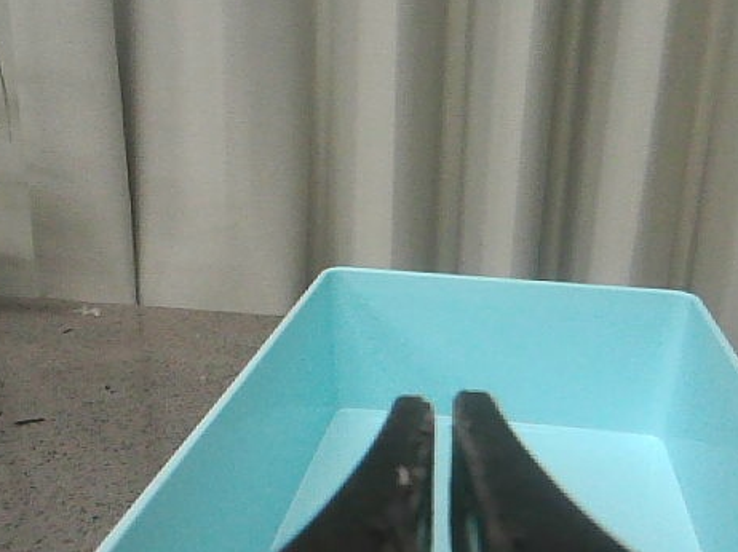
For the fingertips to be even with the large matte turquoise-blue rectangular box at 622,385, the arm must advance 14.2 in.
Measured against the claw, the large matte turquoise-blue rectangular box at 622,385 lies right.
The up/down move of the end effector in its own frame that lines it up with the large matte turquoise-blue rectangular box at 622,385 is 7.3 in down.
